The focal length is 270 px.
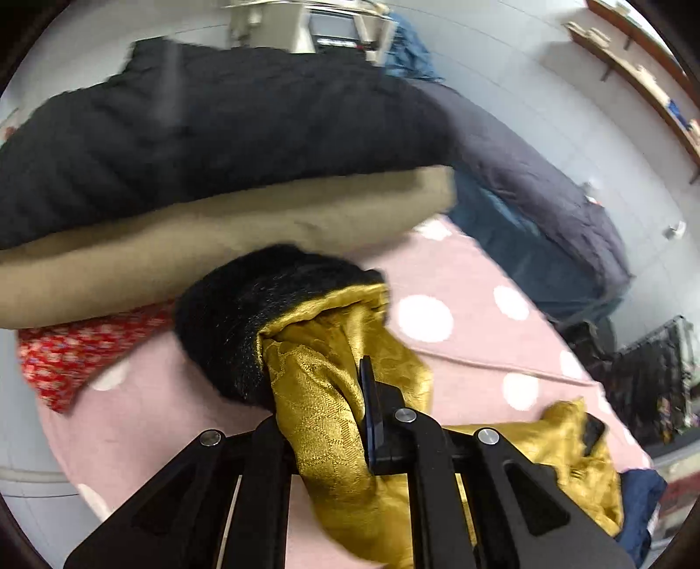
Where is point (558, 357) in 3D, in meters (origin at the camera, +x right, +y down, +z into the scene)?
(0.407, 0.120, 0.399)

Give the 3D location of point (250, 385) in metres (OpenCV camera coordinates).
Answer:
(-0.039, 0.035, 0.098)

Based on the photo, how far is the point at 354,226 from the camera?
250 mm

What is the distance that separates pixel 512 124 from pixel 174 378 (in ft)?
6.174

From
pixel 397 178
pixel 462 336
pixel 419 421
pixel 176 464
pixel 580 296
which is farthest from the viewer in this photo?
pixel 580 296

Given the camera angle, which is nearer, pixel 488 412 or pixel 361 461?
pixel 361 461

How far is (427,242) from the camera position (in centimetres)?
44.6

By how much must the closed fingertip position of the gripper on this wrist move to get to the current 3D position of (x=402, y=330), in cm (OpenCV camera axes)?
(6.9, 1.0, 21.2)

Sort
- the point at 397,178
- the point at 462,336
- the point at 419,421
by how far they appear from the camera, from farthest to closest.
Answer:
the point at 462,336
the point at 397,178
the point at 419,421

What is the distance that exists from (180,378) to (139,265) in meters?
0.144

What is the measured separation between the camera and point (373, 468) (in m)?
0.067

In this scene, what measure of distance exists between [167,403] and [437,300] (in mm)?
378

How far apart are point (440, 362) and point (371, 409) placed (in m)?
0.278

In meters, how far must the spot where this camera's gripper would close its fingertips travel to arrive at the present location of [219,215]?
0.143

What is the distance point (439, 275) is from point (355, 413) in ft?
1.199

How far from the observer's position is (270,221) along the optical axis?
0.201m

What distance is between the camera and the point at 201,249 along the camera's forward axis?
17.9 cm

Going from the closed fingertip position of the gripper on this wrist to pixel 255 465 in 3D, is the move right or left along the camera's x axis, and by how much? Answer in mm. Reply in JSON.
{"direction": "left", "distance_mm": 24}

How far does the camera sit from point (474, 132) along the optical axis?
834 mm

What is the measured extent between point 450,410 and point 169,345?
344 millimetres

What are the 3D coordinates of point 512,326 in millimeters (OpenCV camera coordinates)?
(282, 53, 403)

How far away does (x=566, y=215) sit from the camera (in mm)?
667

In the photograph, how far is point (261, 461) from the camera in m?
0.059

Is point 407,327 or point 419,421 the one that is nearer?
point 419,421

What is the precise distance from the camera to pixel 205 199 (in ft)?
0.556

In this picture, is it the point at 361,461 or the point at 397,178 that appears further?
the point at 397,178

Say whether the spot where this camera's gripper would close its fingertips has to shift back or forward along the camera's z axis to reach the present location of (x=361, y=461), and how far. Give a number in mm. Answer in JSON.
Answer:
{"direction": "back", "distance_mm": 61}
